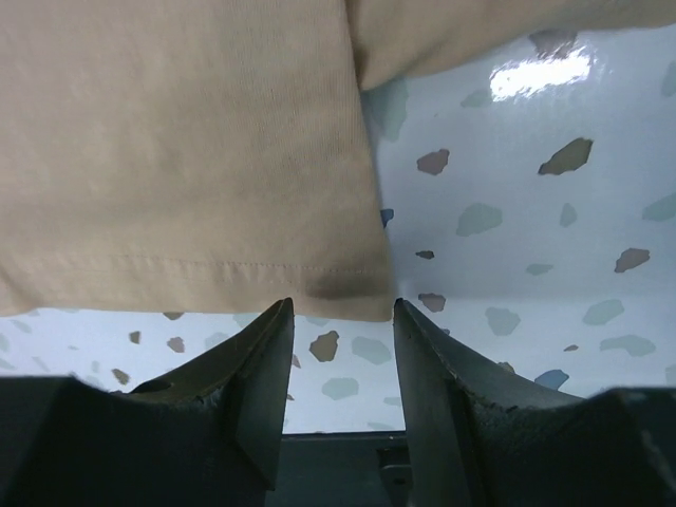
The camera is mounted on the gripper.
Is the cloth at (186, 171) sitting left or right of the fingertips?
left
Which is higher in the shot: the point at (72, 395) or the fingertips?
the fingertips
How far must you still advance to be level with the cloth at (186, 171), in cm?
3.1
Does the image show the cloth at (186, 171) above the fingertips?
yes
